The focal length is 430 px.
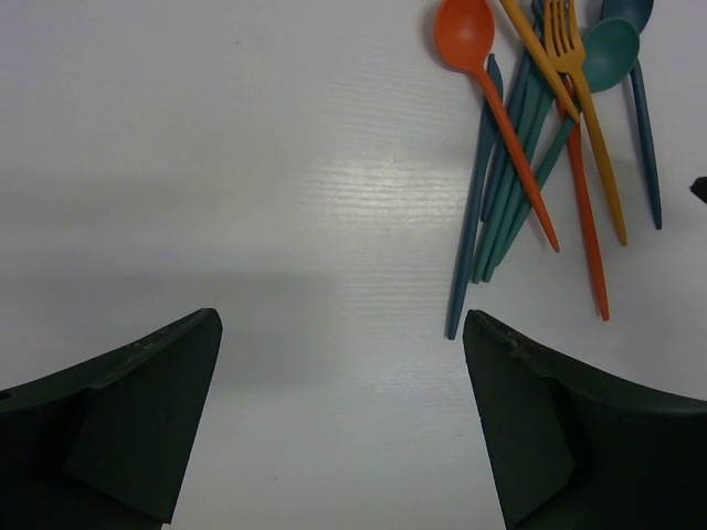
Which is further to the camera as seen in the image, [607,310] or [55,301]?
[607,310]

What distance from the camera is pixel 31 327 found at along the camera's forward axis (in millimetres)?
242

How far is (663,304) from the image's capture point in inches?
12.95

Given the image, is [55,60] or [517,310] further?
[517,310]

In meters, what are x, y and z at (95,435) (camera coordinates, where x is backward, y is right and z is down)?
(-0.079, -0.048, 0.031)

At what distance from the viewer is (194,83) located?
0.795ft

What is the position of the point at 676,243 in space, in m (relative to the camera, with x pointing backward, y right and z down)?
(-0.324, 0.243, -0.021)

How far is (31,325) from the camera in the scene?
241 millimetres

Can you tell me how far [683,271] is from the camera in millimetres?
329

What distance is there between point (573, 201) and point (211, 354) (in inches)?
10.49

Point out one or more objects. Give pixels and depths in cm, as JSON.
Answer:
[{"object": "blue knife", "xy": [470, 221], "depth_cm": 28.3}, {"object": "orange spoon", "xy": [486, 77], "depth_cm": 26.7}]

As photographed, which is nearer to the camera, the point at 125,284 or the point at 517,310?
the point at 125,284

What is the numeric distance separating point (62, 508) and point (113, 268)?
20.0cm

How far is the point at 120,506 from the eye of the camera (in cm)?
8.8

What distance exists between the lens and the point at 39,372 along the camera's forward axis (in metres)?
0.245

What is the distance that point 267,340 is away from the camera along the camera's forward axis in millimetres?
270

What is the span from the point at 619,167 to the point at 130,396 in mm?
334
